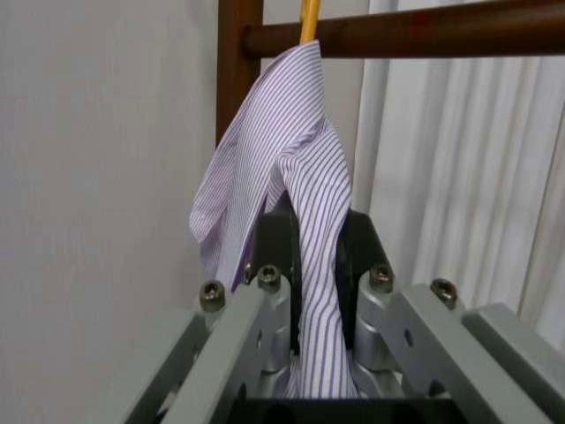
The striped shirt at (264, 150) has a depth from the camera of 14.2 centimeters.
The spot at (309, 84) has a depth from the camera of 14.0 centimeters.
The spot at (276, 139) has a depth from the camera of 13.9 centimeters.
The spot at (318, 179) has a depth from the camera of 12.6 centimeters.
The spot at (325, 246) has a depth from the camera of 11.4 centimeters.
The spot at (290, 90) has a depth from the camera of 14.0 centimeters.
